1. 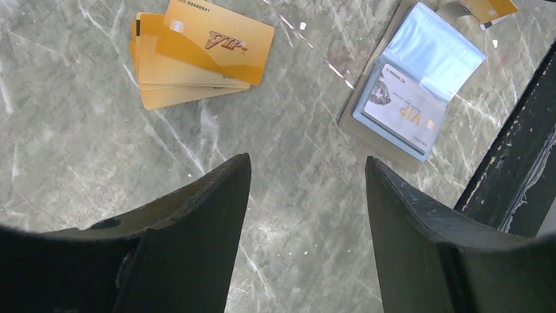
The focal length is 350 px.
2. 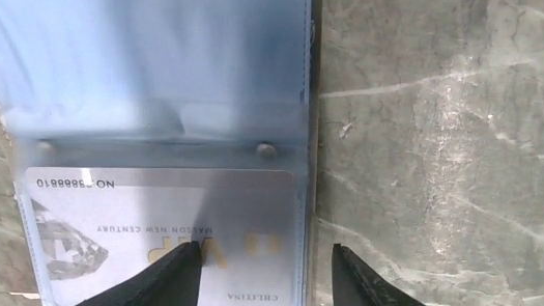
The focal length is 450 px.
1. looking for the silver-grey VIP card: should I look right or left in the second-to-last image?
Right
